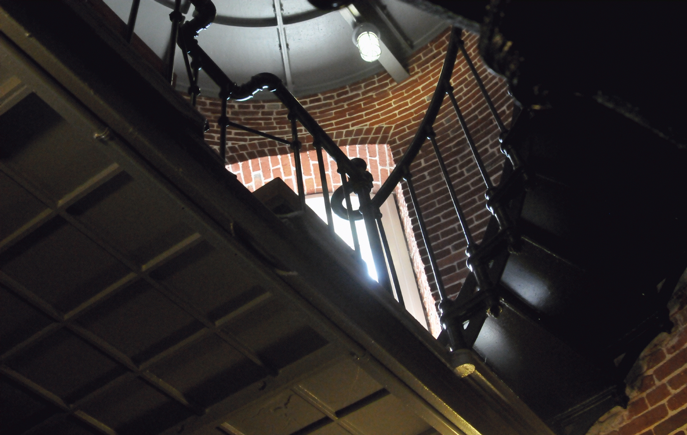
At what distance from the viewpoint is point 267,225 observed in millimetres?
1857

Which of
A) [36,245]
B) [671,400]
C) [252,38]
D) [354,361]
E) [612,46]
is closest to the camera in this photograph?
[612,46]

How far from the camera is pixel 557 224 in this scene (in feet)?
7.87

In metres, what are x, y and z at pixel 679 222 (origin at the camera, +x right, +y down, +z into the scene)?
(1.44, 0.02, 2.30)

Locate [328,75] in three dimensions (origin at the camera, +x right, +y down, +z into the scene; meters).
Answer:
(-0.19, -1.83, 6.92)

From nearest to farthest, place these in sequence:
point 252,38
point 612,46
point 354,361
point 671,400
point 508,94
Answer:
point 612,46 → point 354,361 → point 671,400 → point 508,94 → point 252,38

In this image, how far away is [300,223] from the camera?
199 centimetres

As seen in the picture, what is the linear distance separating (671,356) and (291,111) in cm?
232

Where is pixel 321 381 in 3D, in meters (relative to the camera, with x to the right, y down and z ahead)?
(-0.09, 0.68, 2.22)

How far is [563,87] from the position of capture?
2.89 feet

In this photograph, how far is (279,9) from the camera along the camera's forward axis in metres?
6.40

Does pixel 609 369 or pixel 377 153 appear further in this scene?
pixel 377 153

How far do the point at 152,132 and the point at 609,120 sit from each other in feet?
4.99

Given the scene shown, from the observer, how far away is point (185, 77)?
21.2 feet

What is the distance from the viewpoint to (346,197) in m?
2.78

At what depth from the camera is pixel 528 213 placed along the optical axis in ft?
7.91

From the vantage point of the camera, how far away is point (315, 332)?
2084mm

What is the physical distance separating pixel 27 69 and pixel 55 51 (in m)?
0.08

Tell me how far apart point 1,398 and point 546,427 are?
2.35 meters

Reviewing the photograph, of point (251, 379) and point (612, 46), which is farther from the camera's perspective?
point (251, 379)

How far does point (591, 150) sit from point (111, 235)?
6.20 ft

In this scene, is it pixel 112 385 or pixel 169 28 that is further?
pixel 169 28

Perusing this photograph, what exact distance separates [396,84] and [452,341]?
195 inches
